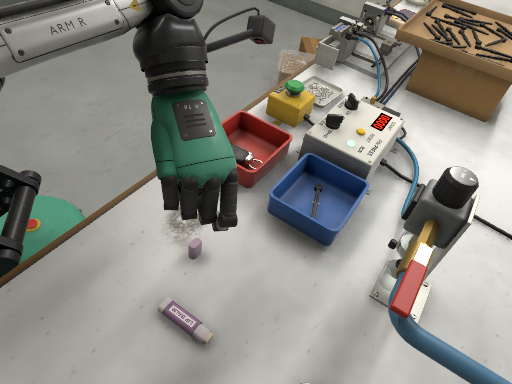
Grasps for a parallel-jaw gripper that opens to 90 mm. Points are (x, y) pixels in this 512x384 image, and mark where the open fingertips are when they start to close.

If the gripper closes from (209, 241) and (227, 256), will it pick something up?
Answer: No

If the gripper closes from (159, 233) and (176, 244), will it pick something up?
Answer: No

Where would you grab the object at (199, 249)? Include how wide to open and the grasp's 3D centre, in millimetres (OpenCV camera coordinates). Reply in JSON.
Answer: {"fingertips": [[185, 244], [205, 258]], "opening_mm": 34, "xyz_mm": [-79, 78, 500]}

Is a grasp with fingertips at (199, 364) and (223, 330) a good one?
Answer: No

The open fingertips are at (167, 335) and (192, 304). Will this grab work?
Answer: Yes

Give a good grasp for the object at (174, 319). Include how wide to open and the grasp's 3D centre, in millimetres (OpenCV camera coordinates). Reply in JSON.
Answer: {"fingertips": [[173, 337], [196, 310]], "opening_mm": 41, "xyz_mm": [-80, 149, 434]}

